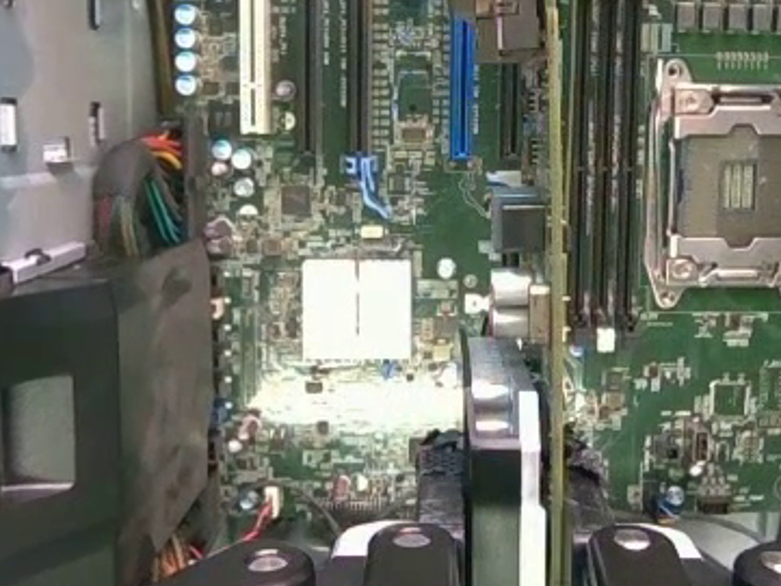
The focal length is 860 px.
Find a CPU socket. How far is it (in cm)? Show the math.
Location: (738, 150)
Opposite edges: (733, 286), (740, 85)
Span in pixels = sqrt((740 - 733)^2 + (286 - 85)^2) = 201 px
Actual span ≈ 8.3 cm
Distance = focal length * actual span / span in pixels = 860 * 8.3 / 201 = 35.5 cm
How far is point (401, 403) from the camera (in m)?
0.358
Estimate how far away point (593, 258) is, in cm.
35.3
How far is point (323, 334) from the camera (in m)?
0.348
